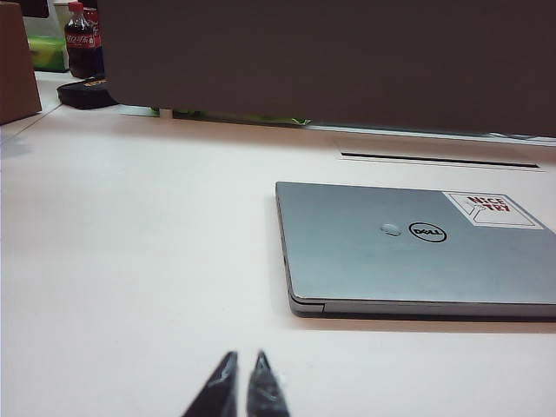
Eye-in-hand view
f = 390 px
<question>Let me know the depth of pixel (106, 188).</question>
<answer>49.9 cm.</answer>
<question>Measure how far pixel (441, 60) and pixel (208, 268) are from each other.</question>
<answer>61.2 cm.</answer>
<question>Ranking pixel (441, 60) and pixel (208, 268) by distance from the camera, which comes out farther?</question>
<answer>Pixel (441, 60).</answer>
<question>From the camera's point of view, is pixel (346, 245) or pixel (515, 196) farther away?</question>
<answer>Pixel (515, 196).</answer>
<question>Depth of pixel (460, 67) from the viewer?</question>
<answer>74.7 cm.</answer>
